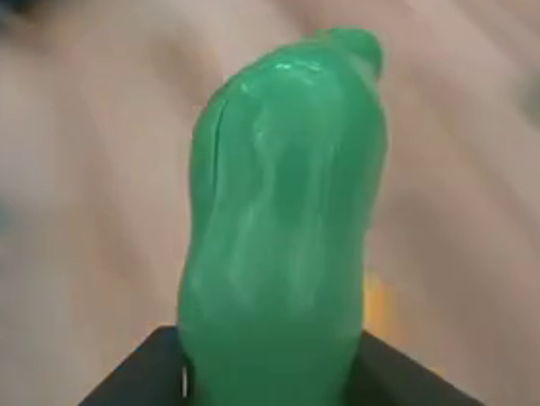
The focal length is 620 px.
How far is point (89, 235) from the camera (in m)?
0.355
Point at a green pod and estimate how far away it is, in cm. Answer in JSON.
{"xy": [291, 129], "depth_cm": 8.4}
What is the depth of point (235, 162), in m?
0.086
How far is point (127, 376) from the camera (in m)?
0.084
